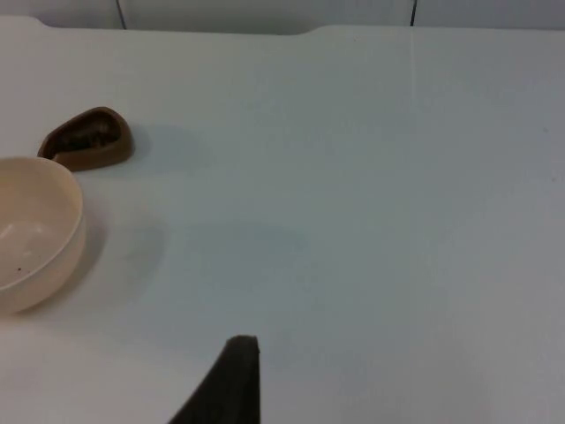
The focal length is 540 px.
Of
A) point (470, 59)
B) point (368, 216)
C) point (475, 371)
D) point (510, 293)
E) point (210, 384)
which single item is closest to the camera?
point (210, 384)

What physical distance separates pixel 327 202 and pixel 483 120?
8.30 inches

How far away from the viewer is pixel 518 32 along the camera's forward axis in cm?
70.2

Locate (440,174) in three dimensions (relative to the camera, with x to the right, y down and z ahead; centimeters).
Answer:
(15.8, -5.3, 53.8)

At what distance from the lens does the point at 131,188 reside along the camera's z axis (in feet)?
1.774

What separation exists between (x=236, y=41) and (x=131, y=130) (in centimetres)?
20.6

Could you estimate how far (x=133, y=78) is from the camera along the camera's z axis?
664 mm

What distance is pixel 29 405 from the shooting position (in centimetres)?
40.0

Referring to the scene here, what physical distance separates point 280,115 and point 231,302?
25.1cm

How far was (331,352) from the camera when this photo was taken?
0.416 meters

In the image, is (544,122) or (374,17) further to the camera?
(374,17)

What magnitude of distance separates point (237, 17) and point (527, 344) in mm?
553

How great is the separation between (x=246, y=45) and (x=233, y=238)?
32.4 centimetres

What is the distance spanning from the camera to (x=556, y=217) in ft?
1.628

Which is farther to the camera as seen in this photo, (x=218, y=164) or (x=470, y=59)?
(x=470, y=59)

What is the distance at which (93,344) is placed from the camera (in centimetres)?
42.9

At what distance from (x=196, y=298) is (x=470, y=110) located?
1.213ft

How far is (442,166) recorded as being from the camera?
1.788ft

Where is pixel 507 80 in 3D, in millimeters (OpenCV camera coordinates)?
(264, -171, 635)

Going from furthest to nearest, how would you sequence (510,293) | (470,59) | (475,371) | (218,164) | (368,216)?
1. (470,59)
2. (218,164)
3. (368,216)
4. (510,293)
5. (475,371)

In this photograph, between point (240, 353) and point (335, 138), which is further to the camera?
point (335, 138)

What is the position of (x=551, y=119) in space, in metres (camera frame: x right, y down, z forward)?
(0.291, -0.116, 0.586)

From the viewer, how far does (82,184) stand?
0.548 meters
